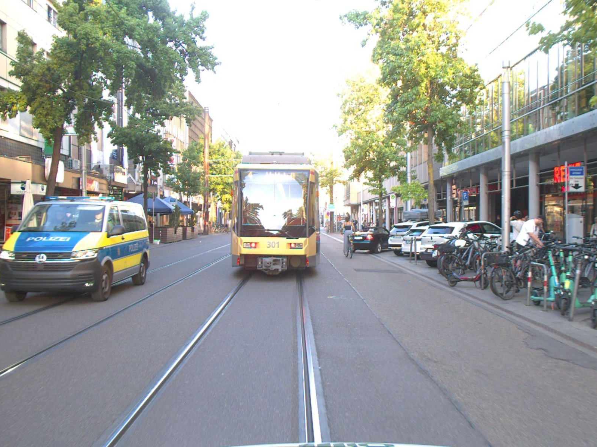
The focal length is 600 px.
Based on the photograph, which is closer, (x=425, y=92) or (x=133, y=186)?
(x=425, y=92)

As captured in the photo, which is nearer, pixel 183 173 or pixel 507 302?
pixel 507 302

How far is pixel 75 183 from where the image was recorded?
31425 millimetres

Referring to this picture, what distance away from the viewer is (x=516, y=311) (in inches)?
448

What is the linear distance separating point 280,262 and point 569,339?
7904mm

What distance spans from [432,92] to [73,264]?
17.9 m

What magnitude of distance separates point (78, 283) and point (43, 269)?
0.68 m

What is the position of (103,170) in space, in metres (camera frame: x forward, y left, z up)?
(40.66, 13.06, 3.42)

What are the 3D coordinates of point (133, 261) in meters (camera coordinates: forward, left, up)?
(13.59, 3.70, -0.82)

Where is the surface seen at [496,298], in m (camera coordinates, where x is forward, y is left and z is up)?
(13.21, -4.38, -1.57)

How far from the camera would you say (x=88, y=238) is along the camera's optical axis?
11.8 metres

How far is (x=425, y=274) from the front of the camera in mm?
19202

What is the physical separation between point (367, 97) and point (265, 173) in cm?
2328

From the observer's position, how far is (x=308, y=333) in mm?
8526

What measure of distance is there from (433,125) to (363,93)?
1426 cm

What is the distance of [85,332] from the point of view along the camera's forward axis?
8760 mm

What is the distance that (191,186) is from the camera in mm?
55300

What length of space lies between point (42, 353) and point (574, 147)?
19.5 metres

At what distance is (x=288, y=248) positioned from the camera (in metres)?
15.3

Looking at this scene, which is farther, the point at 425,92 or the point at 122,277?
the point at 425,92

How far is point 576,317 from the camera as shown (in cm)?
1019

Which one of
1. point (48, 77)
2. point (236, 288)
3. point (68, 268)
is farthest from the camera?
point (48, 77)

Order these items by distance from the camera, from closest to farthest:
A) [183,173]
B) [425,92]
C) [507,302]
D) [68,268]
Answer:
1. [68,268]
2. [507,302]
3. [425,92]
4. [183,173]
